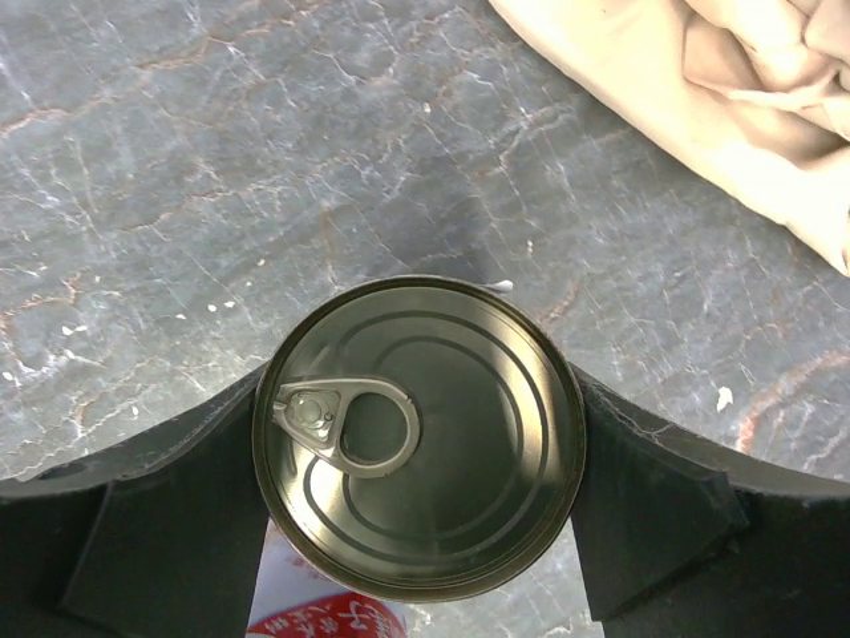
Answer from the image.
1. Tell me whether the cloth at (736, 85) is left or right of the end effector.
right
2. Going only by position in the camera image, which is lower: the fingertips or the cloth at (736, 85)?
the fingertips
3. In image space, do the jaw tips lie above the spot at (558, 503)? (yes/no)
yes
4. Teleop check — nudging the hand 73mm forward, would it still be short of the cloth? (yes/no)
yes
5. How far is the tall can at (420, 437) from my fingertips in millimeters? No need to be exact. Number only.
32
